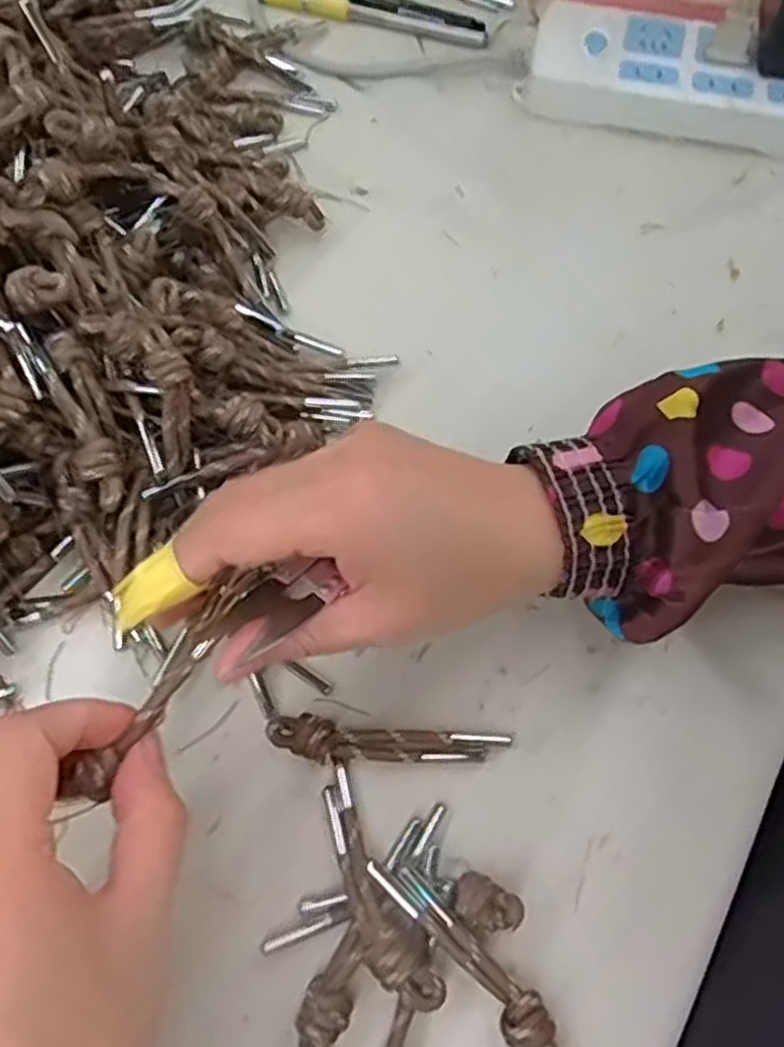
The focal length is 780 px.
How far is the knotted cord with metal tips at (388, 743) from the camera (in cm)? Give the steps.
Edges: (267, 722), (507, 748)
Real size ~ 9.2 cm
Apparent size = sqrt((507 - 267)**2 + (748 - 722)**2) = 241 px
Depth = focal length * real size / apparent size = 780 * 9.2 / 241 = 29.8 cm
